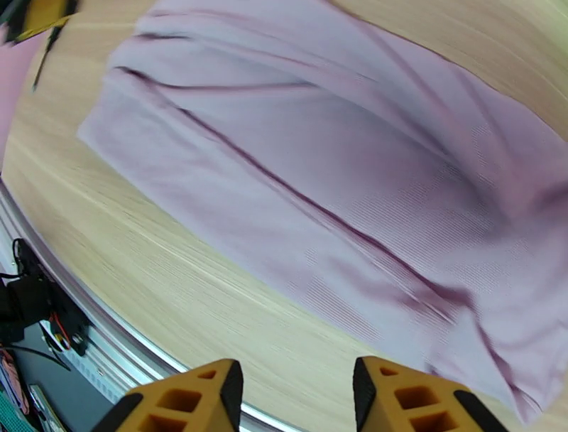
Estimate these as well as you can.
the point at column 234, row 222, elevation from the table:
0.0 inches
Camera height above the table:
7.9 inches
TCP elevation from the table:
4.7 inches
